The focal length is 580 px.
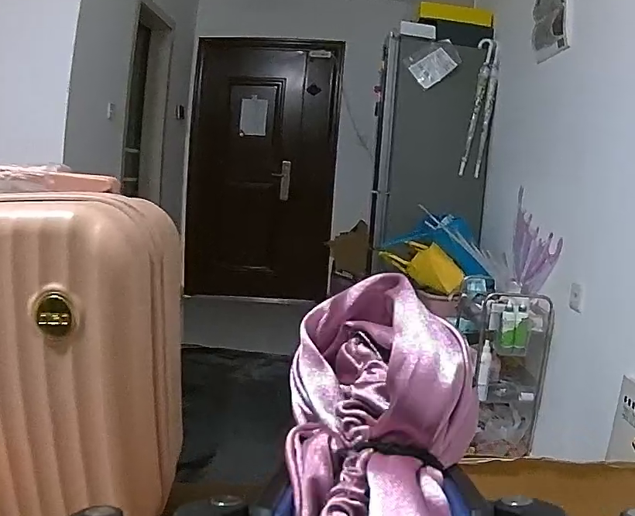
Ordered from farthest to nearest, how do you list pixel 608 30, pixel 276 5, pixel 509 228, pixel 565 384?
pixel 276 5 > pixel 509 228 > pixel 565 384 > pixel 608 30

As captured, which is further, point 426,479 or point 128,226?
point 128,226

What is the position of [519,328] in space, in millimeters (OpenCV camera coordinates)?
(643, 216, 1767)

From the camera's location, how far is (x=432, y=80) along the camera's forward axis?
2805 millimetres

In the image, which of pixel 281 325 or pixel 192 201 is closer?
pixel 281 325

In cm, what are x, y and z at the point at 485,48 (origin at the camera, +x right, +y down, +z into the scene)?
(83.5, -110.4, 278.0)

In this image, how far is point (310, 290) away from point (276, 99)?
1594mm

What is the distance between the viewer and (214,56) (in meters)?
4.533

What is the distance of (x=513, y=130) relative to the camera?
8.074 feet

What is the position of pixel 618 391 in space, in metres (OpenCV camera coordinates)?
(0.796, 0.340, 1.361)

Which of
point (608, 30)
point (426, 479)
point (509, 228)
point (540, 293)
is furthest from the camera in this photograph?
point (509, 228)

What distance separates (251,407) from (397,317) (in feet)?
3.381

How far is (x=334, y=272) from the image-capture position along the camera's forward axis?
4.609 m

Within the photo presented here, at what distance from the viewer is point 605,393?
4.691ft

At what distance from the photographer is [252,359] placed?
1.181m

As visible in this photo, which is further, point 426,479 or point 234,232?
point 234,232

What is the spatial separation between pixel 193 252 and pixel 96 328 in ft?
14.919

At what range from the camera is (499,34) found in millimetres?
2709

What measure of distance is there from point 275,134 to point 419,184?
204.8cm

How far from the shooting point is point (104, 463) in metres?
0.310

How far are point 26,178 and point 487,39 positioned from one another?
2.903m

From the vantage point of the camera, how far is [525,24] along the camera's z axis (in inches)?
92.06

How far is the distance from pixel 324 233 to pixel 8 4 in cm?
307.5
